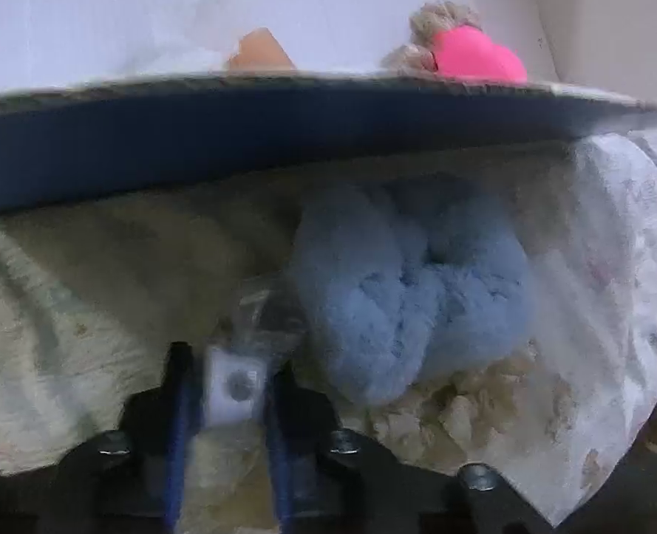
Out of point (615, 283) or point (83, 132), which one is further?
point (615, 283)

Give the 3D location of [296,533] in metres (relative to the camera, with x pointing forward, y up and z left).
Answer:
(0.070, -0.047, 0.003)

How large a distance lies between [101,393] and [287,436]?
0.07 metres

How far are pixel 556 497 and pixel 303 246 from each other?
0.623 ft

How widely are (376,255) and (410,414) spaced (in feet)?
0.20

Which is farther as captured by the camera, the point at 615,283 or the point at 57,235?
the point at 615,283

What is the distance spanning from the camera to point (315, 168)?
0.568 ft

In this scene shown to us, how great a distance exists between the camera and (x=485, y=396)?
0.520 feet

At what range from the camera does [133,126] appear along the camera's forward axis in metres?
0.06

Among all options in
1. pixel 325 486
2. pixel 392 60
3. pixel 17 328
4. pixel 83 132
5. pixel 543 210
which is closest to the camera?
pixel 83 132

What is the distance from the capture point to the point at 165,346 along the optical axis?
0.14 meters

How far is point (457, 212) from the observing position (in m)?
0.15

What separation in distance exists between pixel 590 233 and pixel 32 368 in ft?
0.92

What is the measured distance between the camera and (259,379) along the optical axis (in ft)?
0.34

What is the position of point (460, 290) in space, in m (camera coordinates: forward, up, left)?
(0.136, -0.008, -0.041)

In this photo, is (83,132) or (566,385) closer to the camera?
(83,132)

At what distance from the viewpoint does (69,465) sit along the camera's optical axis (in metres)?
0.07

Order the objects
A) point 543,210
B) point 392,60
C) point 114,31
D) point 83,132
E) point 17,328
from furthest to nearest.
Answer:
point 543,210 > point 392,60 > point 114,31 > point 17,328 > point 83,132

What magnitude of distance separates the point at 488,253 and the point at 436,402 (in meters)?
0.06

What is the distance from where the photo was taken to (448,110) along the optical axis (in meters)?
0.08

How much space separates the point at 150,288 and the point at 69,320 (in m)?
0.03

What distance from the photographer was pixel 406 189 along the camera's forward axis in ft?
0.50

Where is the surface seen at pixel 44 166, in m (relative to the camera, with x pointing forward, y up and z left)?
(0.071, 0.018, 0.052)
